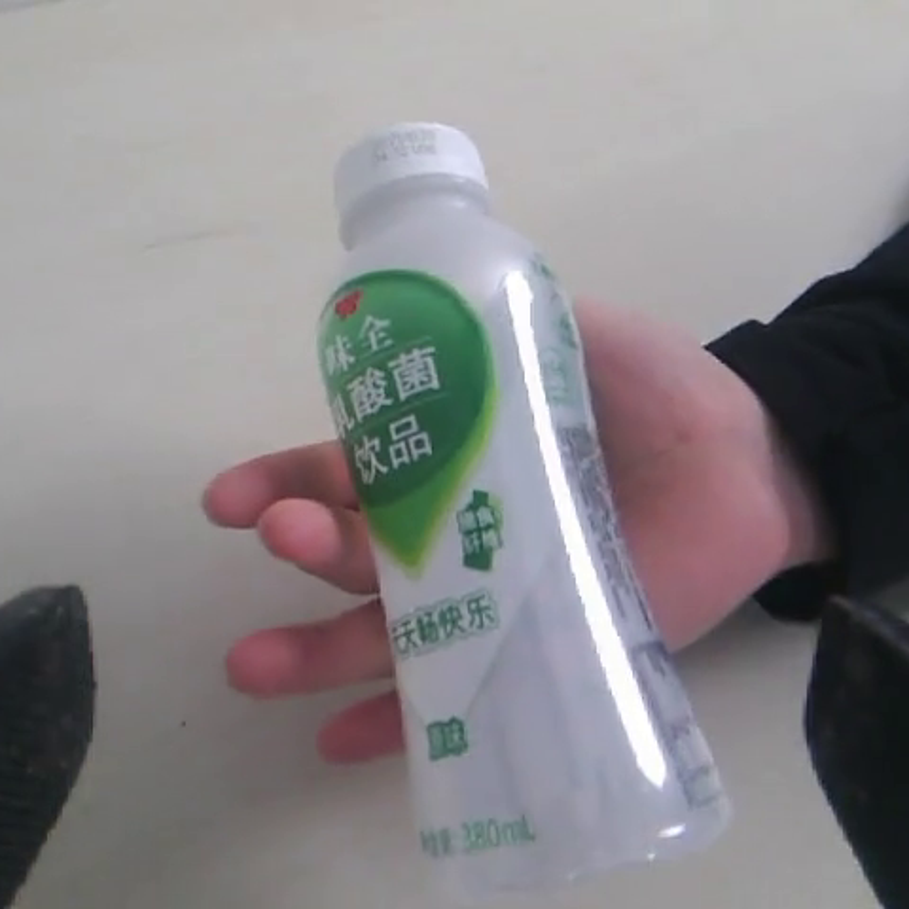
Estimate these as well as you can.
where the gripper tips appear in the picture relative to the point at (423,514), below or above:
below
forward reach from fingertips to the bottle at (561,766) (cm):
2.8
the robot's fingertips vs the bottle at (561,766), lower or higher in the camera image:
higher
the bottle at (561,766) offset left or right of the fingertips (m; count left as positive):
-0.016
